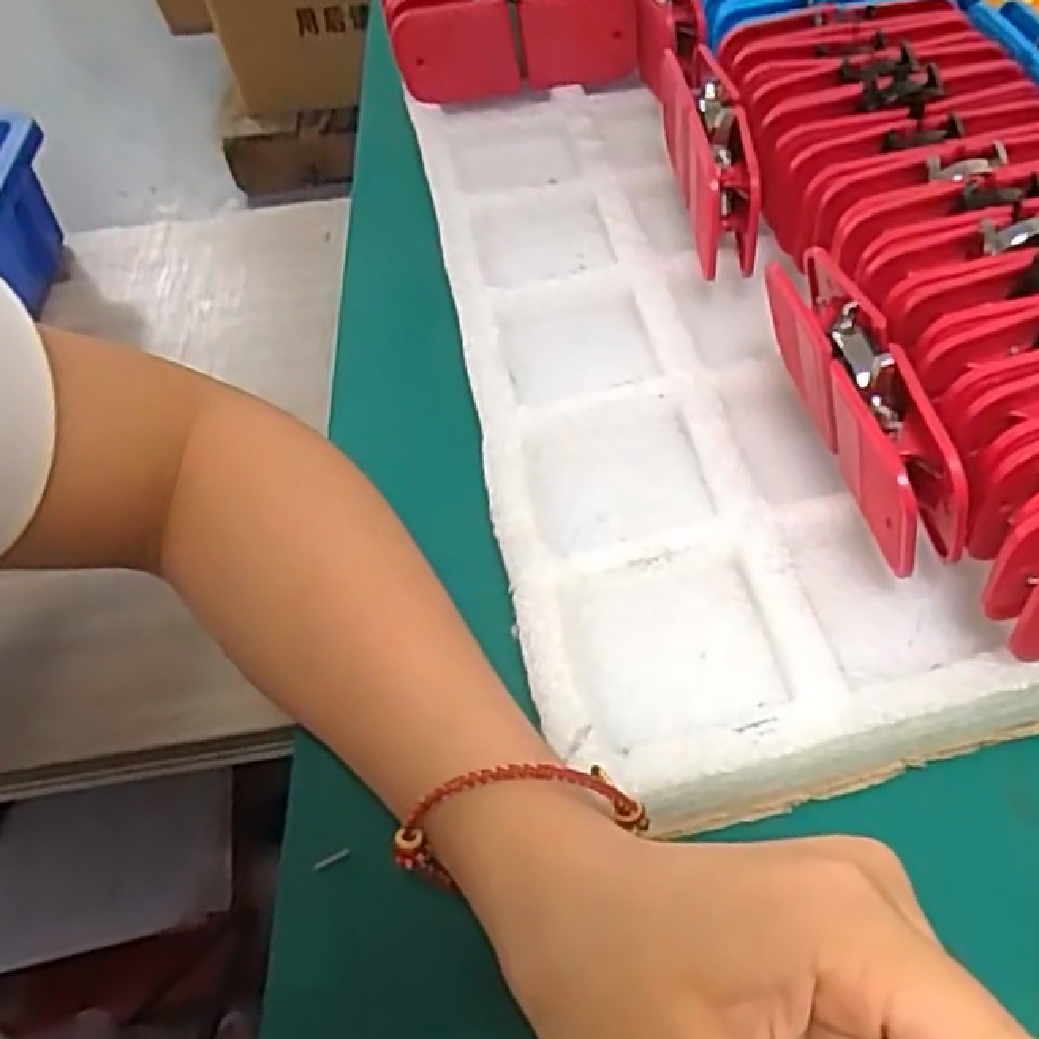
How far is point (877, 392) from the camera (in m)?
0.297
